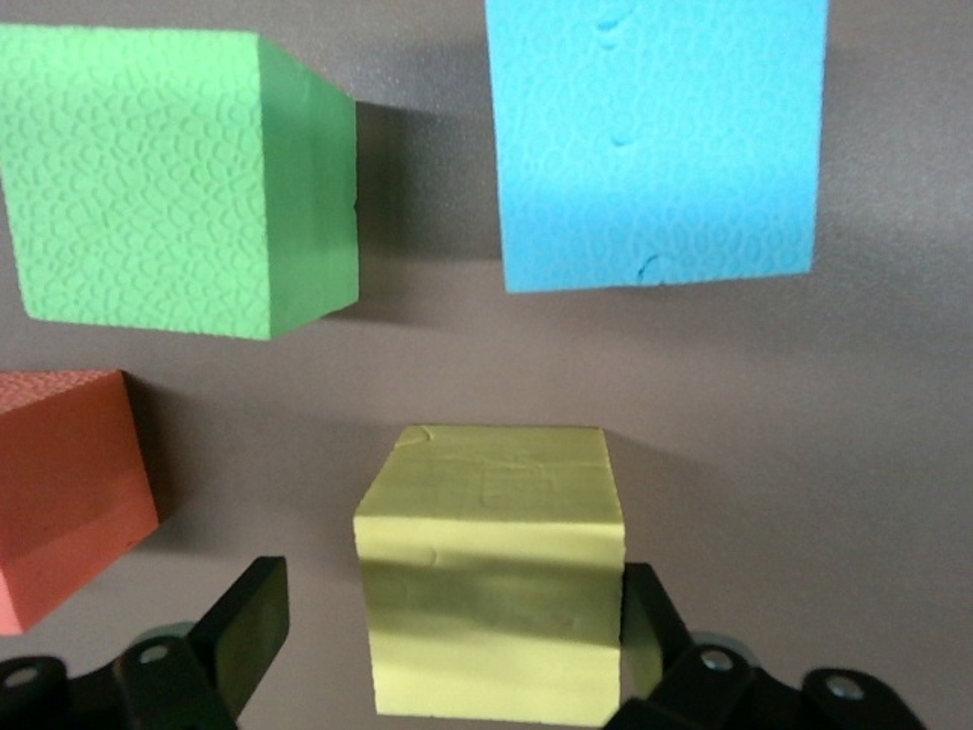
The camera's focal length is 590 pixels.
**Question:** Of the yellow block located at (494,586) or the green block located at (167,175), which one would someone be wrong to call the one on the left in this photo?
**Answer:** the yellow block

**Question:** Supposing the image were spun a quarter turn four times, would the orange block located at (61,487) lie to the right or left of the yellow block located at (494,586)?
**Answer:** left

**Question:** Rotate the picture 90 degrees clockwise. Does the light blue block located at (654,137) end up below or above the orange block located at (61,487)?
**Answer:** below

**Question:** To back away from the green block located at (167,175), should the gripper move toward the left or right side of the image?
**Answer:** right

**Question:** Suppose a laser rangefinder on the camera measures both. Which reflection returns later, the orange block located at (61,487) or the light blue block located at (654,137)?
**Answer:** the orange block

**Question:** Would a small move of the gripper to the camera's left take it farther from the light blue block located at (654,137)?
**Answer:** yes

